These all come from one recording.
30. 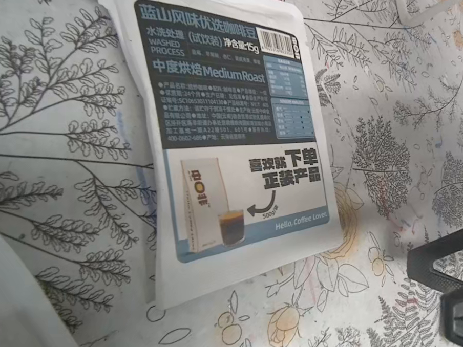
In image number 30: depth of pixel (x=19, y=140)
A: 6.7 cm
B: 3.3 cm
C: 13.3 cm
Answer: C
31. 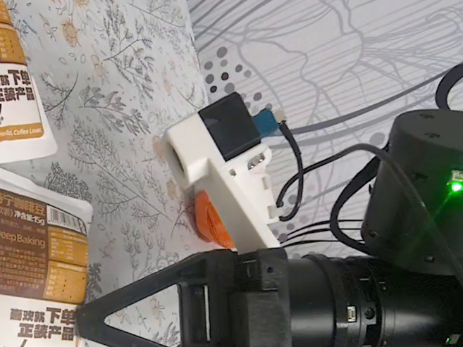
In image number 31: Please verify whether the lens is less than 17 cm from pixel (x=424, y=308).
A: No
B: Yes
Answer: A
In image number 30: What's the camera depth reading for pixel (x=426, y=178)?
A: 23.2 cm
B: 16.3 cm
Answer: A
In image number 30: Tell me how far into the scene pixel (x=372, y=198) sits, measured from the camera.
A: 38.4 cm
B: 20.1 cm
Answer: B
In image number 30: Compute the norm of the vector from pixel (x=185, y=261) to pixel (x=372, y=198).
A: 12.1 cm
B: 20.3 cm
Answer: A
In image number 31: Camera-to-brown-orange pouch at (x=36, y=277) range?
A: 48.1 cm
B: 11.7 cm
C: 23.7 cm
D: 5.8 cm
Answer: C
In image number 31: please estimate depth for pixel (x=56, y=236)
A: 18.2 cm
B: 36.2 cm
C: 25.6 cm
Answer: C
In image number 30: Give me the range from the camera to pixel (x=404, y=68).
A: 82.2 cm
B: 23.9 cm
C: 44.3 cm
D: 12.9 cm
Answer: B
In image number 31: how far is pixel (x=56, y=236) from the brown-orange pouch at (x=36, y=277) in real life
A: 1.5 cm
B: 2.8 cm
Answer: B
